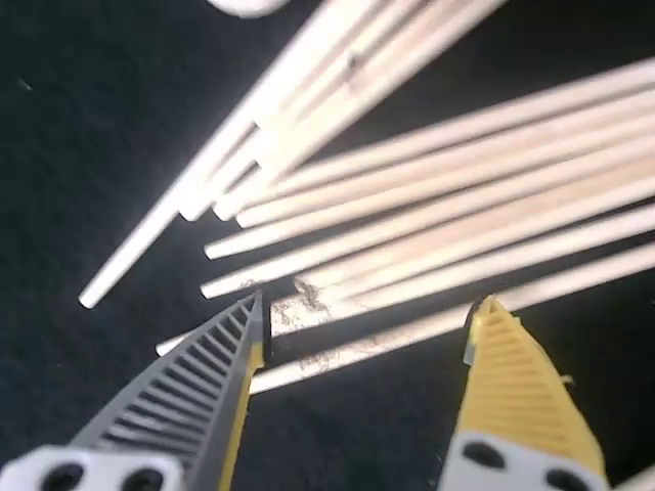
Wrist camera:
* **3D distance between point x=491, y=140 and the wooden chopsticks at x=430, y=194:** 0.024 meters
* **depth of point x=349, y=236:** 0.150 meters
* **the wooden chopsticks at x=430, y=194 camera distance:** 0.145 meters
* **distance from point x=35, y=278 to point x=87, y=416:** 0.056 meters
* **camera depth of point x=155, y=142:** 0.157 meters
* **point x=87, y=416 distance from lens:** 0.178 meters
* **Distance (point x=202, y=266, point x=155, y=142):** 0.045 meters
